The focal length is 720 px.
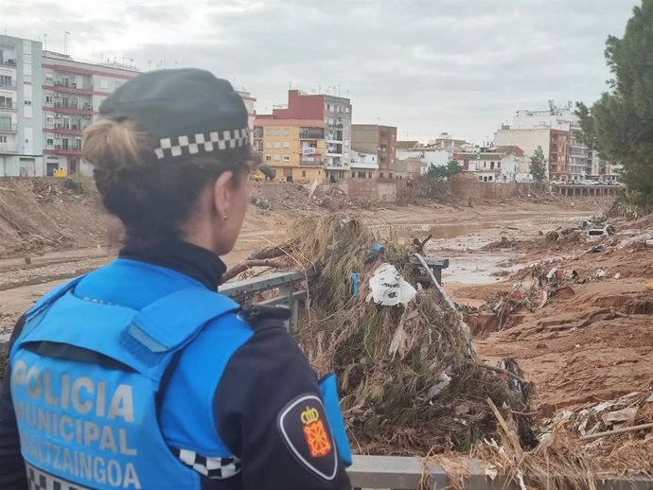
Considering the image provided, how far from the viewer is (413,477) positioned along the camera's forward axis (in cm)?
259

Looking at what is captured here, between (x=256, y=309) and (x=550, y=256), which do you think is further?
(x=550, y=256)

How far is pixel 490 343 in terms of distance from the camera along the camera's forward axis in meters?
12.4

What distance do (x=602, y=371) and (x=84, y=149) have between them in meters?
8.95

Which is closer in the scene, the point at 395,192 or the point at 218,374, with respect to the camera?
the point at 218,374

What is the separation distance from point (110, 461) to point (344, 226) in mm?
3958

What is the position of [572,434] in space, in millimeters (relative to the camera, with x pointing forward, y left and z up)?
(3113, -1058, -818)

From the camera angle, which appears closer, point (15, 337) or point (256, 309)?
point (256, 309)

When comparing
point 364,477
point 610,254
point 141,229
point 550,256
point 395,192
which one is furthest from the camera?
point 395,192

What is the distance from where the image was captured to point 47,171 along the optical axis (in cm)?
6059

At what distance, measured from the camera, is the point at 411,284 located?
5258 mm

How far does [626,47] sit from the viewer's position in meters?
14.0

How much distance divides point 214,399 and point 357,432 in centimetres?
289

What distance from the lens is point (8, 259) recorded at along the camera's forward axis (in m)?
32.1

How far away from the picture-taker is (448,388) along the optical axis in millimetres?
4242

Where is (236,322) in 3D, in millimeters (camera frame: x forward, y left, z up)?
(1332, 167, -142)

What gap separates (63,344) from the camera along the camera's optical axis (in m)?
1.39

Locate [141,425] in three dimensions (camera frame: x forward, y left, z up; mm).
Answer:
(1285, 329, -321)

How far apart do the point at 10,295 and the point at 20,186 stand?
54.0 feet

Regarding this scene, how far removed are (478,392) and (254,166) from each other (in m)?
3.05

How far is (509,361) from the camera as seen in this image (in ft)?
15.9

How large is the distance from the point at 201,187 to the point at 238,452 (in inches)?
20.8

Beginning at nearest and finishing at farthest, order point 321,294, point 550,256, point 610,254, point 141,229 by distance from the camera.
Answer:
point 141,229 → point 321,294 → point 610,254 → point 550,256
